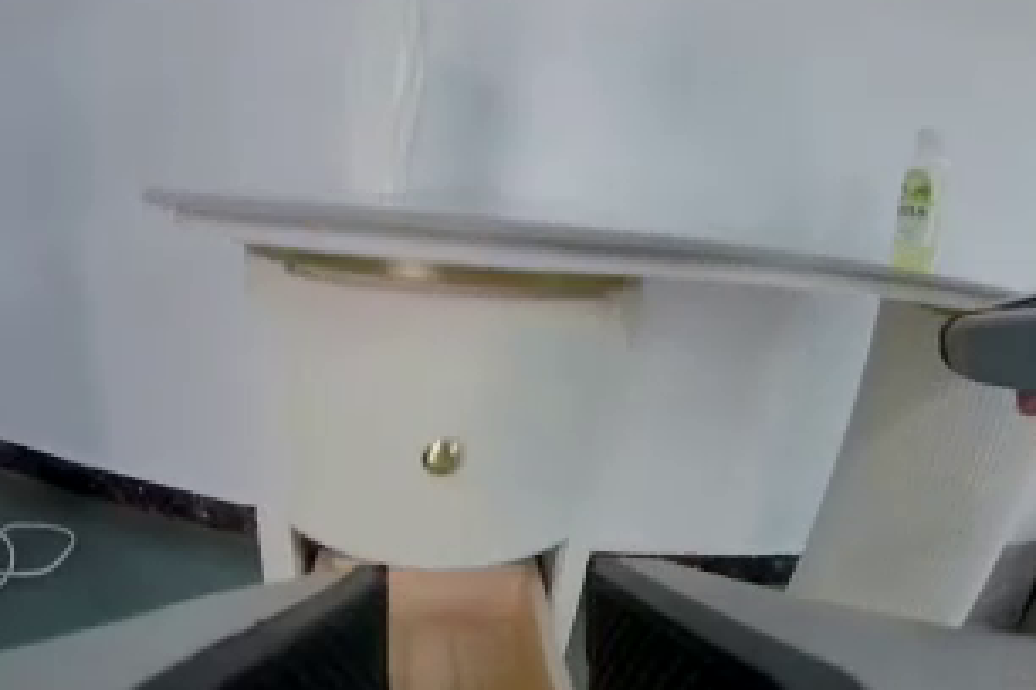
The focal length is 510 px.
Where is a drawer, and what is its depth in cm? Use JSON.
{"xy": [445, 410], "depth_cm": 35.5}
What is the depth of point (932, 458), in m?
0.51
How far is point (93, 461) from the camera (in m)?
1.02
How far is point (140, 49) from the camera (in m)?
0.80
